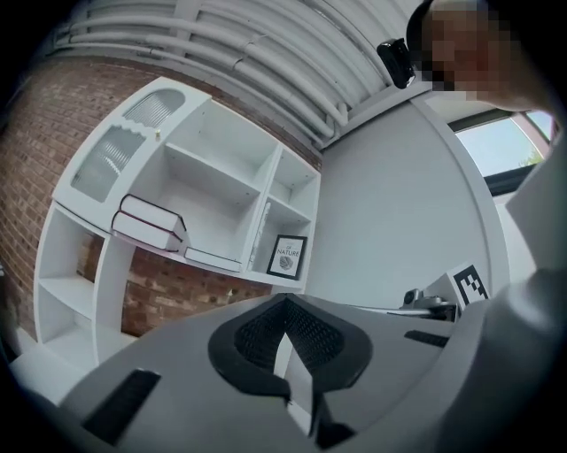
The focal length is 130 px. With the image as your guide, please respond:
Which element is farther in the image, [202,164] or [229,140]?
[229,140]

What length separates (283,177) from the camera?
2.669ft

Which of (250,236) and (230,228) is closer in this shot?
(250,236)

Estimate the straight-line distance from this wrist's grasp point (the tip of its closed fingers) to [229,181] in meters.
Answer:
0.47

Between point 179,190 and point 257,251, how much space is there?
19.19 inches

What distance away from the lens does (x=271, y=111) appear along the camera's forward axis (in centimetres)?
100.2

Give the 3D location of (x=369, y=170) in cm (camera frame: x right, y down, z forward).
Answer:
(64.9, -42.9, 85.7)

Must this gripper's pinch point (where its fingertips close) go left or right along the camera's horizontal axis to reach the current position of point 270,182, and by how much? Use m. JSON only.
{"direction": "left", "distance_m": 0.059}

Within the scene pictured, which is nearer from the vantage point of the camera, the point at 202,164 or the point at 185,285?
the point at 202,164

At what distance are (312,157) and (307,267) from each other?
114.3 cm

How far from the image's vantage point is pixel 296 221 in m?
0.69

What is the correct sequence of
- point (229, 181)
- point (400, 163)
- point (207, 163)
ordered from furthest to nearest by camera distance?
point (400, 163), point (229, 181), point (207, 163)

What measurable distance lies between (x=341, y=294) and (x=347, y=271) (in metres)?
0.14

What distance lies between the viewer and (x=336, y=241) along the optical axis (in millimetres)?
886

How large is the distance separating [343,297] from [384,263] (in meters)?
0.31

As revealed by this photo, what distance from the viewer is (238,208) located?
669 mm

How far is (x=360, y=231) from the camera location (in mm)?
778

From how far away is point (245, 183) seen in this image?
1.535ft

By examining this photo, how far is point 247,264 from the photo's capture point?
0.42m

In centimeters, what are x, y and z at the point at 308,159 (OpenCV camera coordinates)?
(25.2, -66.8, 122.1)

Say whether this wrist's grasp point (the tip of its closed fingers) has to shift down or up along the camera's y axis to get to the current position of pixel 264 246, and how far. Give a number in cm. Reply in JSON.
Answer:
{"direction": "down", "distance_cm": 5.1}

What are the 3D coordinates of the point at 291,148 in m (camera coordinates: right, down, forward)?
(0.080, -0.720, 1.108)

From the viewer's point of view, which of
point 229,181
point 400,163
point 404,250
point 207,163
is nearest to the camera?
point 207,163

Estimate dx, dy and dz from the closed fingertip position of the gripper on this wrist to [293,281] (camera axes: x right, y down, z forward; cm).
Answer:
(3.5, 17.0, 41.4)

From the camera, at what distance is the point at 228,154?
0.68 m

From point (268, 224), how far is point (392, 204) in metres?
0.74

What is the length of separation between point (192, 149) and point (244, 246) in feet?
1.91
